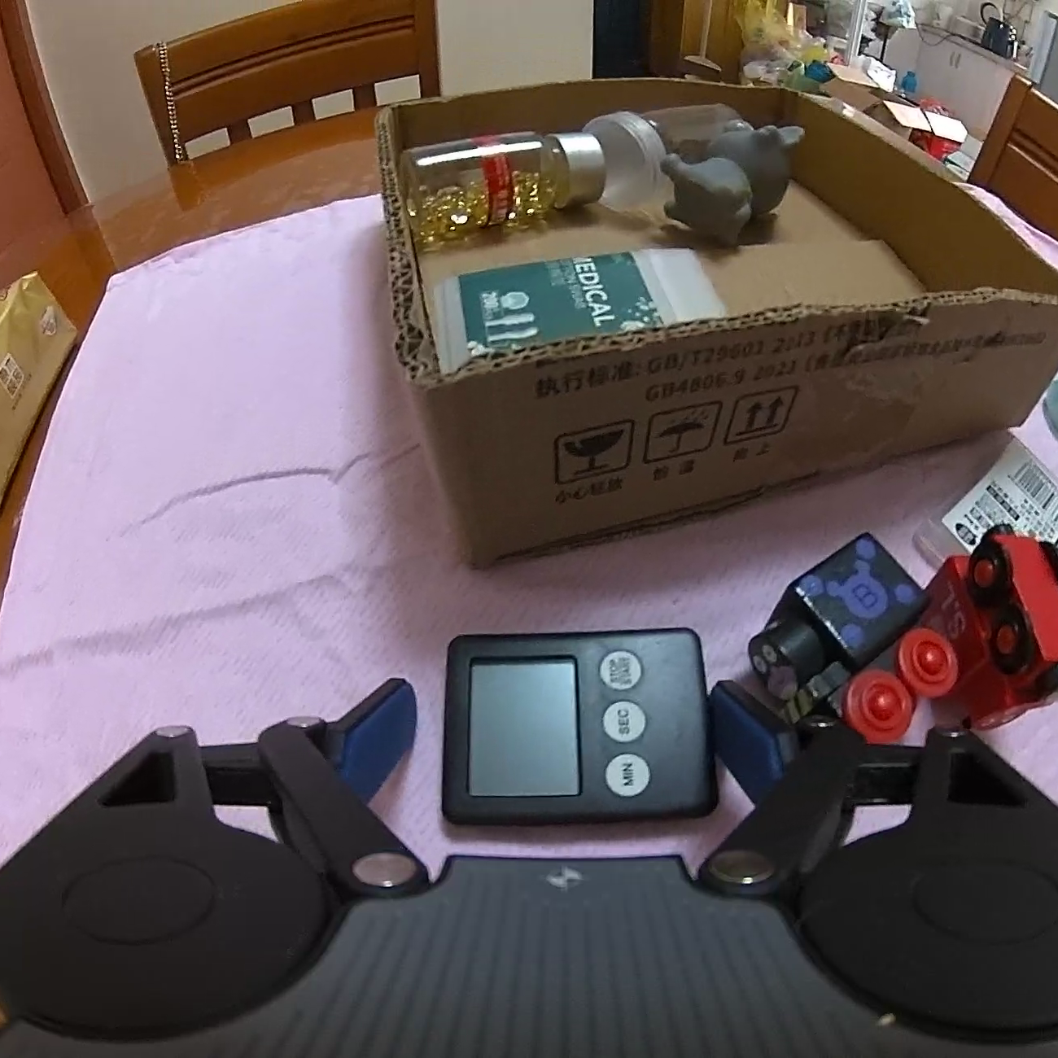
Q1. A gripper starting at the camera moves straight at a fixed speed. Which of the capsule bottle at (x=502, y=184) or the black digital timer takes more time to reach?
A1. the capsule bottle

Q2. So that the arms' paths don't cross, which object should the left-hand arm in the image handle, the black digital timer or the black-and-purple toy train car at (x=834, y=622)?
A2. the black digital timer

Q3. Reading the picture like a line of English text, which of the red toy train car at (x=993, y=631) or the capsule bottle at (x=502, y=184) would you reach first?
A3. the capsule bottle

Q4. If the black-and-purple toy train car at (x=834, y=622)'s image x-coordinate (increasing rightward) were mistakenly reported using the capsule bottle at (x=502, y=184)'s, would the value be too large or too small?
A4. too small

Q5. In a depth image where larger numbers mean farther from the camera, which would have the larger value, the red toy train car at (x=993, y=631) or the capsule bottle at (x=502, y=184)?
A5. the capsule bottle

